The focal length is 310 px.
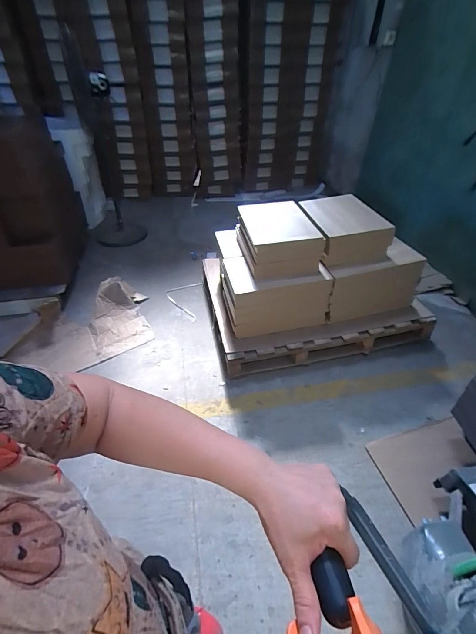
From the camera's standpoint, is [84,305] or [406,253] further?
[84,305]

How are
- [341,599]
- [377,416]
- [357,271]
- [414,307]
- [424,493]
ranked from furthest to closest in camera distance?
[414,307]
[357,271]
[377,416]
[424,493]
[341,599]

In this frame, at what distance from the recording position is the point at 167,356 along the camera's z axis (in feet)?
6.03

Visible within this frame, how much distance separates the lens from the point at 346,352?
1745 mm

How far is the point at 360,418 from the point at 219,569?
33.95 inches

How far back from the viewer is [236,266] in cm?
172.4

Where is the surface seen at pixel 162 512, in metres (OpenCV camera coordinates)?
(-0.293, 0.764, 1.200)

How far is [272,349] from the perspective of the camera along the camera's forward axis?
1640 mm

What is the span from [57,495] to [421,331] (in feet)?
6.65

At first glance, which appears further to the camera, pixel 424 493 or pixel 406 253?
pixel 406 253

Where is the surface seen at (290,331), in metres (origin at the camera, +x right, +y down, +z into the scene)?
(0.301, 0.080, 1.747)

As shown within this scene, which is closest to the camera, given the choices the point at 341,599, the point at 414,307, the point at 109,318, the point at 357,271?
the point at 341,599

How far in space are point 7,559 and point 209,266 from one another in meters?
2.25

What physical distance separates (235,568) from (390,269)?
58.08 inches

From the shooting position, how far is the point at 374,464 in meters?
1.34

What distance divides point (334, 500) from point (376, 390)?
148.5cm

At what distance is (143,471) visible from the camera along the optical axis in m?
1.32

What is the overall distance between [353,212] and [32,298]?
2086 mm

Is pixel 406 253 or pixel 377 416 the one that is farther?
pixel 406 253

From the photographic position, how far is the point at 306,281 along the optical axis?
5.127 feet

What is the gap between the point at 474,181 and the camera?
205.1 centimetres

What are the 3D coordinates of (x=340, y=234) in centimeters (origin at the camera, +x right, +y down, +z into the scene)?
(53.1, -42.6, 158.5)

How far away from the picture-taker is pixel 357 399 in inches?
61.40
